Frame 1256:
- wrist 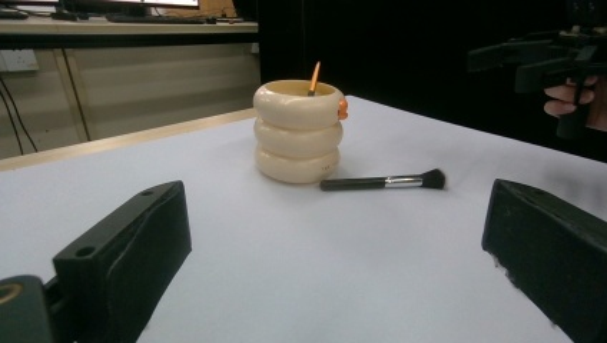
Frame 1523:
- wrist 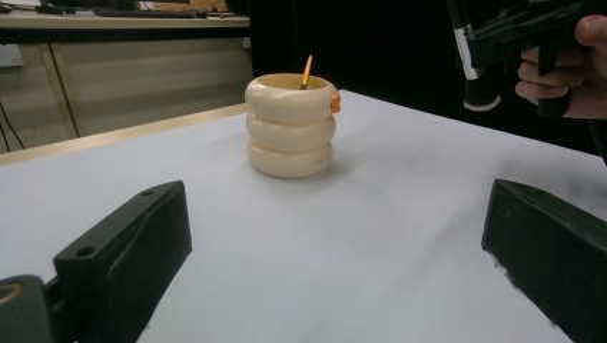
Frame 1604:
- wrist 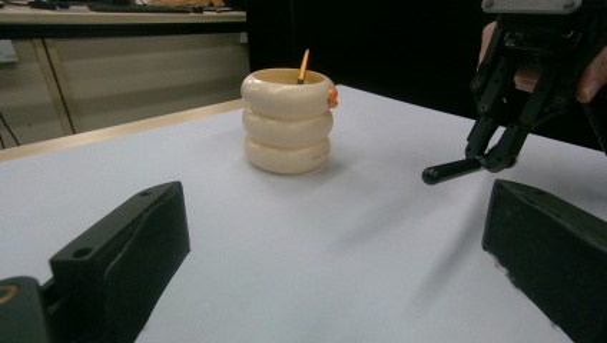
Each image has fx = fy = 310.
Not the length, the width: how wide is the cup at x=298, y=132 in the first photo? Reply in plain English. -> Approximately 96 mm.
